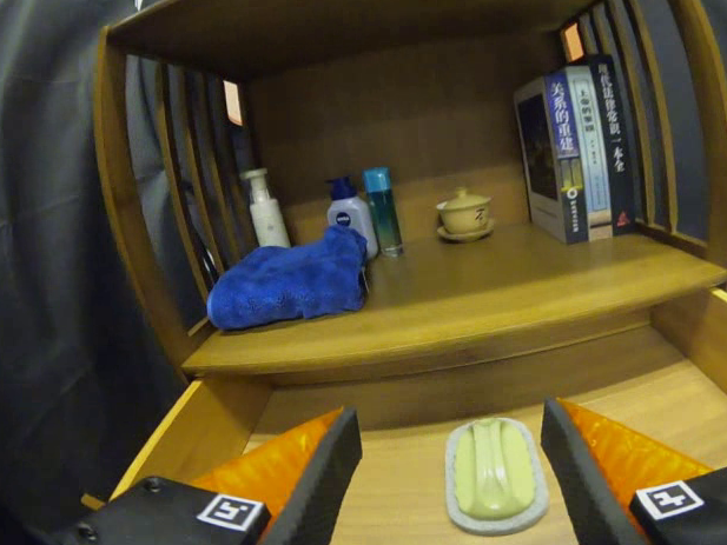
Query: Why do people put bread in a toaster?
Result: People put bread in a toaster to make it warm, brown and crisp.
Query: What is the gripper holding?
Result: The gripper does not appear to be holding anything.
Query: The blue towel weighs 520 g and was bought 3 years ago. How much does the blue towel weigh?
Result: 520 g
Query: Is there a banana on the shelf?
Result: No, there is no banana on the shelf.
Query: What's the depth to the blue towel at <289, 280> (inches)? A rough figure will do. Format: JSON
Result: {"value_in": 15}
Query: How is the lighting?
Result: The lighting is somewhat dim, but the objects are still easy to see.
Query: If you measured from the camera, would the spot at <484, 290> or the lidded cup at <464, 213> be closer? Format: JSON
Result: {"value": "spot at <484, 290>"}
